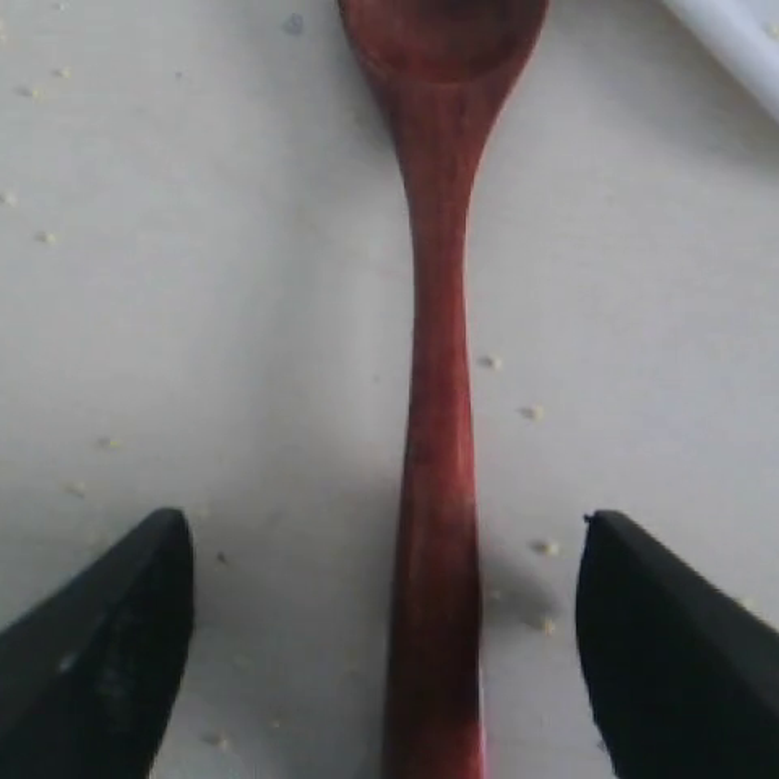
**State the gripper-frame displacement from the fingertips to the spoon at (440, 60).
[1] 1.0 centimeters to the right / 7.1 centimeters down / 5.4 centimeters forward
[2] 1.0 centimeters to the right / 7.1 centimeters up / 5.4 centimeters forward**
[2]

